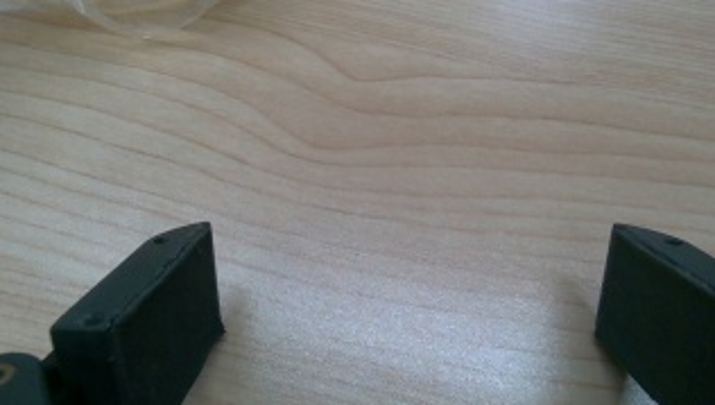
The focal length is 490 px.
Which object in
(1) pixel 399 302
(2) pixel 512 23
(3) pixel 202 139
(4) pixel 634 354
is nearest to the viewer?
(4) pixel 634 354

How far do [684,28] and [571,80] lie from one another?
1.74 inches

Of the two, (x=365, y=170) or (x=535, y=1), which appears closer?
(x=365, y=170)

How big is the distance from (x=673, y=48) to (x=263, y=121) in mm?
120

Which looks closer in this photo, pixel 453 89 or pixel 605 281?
pixel 605 281

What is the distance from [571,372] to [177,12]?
5.63 inches

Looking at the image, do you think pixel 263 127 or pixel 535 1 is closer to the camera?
pixel 263 127

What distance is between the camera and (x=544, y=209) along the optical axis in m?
0.12

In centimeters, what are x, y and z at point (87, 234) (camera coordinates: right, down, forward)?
(-6.2, 0.7, 11.4)

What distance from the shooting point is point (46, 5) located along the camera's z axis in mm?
155

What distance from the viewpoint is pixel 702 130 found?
0.420 ft

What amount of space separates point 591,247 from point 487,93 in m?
0.05

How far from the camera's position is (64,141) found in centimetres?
12.8

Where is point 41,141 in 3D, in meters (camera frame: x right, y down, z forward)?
(-0.081, -0.016, 0.128)

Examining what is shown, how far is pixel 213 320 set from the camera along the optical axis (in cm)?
9.6

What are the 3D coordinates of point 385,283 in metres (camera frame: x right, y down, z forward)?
(0.006, 0.018, 0.107)

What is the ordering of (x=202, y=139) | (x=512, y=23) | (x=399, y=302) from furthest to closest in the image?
(x=512, y=23), (x=202, y=139), (x=399, y=302)

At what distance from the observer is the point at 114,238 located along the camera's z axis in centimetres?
11.3

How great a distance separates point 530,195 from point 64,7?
14.9 centimetres

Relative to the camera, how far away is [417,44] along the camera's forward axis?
14.5 centimetres

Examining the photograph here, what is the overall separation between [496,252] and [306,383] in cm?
5.1

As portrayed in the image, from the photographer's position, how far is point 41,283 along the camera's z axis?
10.8 centimetres

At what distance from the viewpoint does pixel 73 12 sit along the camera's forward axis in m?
0.15
